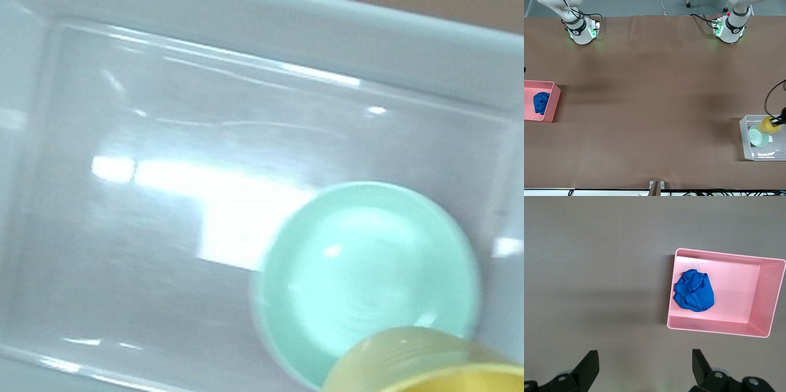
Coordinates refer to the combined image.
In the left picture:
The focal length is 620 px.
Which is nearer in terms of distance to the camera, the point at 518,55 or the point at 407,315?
the point at 518,55

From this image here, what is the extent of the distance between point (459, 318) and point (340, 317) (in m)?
0.072

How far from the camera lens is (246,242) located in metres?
0.384

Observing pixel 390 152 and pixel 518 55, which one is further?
pixel 390 152

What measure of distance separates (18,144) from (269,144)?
0.511 ft

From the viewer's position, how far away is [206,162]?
39.0 cm

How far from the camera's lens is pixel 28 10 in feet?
1.277

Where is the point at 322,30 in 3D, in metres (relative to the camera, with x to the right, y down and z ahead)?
(0.031, -0.083, 0.319)

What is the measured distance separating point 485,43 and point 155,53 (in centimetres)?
20.6

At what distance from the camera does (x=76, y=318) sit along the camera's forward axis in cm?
40.1

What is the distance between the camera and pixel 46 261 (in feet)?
1.329

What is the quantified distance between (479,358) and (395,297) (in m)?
0.238

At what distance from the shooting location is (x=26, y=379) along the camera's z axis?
0.382m

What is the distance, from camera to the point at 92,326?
0.399m

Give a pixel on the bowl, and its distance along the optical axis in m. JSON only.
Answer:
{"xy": [368, 272], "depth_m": 0.369}

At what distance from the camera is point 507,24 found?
14.29 inches

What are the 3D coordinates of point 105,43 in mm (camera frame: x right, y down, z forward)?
(-95, -93, 404)

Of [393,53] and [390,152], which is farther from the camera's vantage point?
[390,152]
